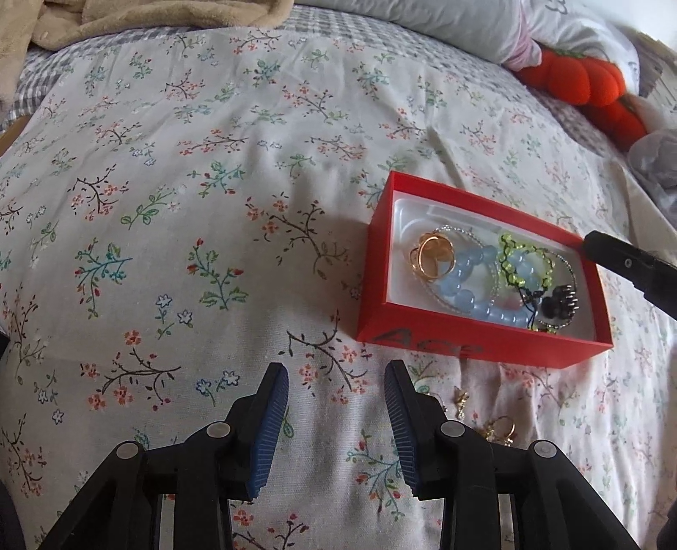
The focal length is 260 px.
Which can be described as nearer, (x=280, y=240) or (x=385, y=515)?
(x=385, y=515)

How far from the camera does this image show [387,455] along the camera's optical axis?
15.8 centimetres

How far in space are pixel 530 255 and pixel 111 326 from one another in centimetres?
28.1

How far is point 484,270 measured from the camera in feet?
0.61

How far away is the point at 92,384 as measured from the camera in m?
0.13

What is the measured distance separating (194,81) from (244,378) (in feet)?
1.19

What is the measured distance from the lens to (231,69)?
29.9 centimetres

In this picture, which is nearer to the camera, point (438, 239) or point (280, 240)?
point (438, 239)

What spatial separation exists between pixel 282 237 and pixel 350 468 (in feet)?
0.50

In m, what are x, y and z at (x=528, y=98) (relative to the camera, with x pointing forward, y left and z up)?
(0.434, -0.364, 0.357)

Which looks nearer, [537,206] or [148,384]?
[148,384]

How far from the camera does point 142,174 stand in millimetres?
204

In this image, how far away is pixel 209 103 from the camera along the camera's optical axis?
28.7cm

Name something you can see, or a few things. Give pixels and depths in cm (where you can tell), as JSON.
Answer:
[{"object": "blue bead bracelet", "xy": [470, 279]}, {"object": "gold rings", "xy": [434, 256]}, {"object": "floral bedspread", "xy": [191, 191], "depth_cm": 20.7}, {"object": "red box", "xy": [466, 345], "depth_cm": 17.5}]

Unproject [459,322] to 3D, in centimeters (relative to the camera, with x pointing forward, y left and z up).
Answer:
(14.7, -6.0, -1.9)

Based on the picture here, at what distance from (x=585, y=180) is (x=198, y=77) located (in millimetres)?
605

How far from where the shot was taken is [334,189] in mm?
238

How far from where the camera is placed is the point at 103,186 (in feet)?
0.62
